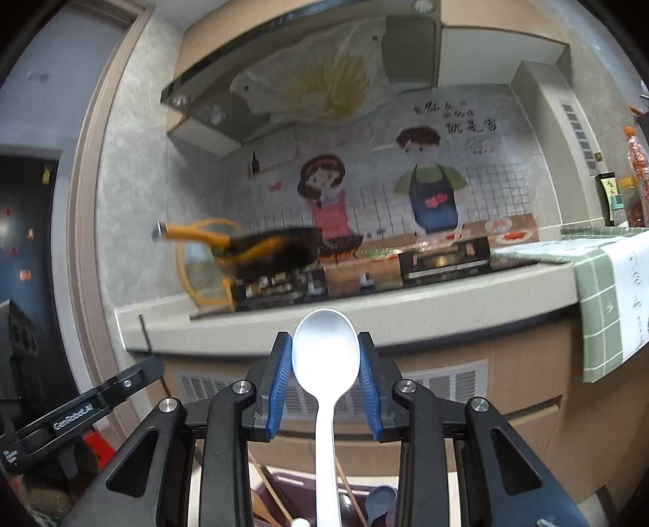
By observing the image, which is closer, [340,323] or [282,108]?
[340,323]

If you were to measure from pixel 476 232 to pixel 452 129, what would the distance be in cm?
39.5

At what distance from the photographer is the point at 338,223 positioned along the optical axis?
897 millimetres

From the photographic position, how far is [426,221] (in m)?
0.80

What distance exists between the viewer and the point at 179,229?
0.41 metres

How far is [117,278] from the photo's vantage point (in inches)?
20.22

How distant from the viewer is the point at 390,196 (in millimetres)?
827

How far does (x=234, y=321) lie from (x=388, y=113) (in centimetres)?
89.9

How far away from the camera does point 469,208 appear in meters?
0.74

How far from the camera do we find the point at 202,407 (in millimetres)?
71

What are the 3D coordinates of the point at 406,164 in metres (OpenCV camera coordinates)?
(0.298, -0.394, 0.794)

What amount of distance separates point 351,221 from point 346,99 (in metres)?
0.44

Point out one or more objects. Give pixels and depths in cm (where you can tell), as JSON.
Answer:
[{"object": "green checked cloth", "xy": [604, 284]}, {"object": "white spoon", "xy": [326, 357], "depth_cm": 11.7}]

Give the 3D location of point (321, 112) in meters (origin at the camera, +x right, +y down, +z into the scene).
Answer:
(-0.006, -0.553, 0.724)

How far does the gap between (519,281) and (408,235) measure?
24.23 inches

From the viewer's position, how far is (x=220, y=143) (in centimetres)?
91.9

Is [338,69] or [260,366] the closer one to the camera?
[260,366]

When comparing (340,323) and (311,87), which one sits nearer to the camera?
(340,323)
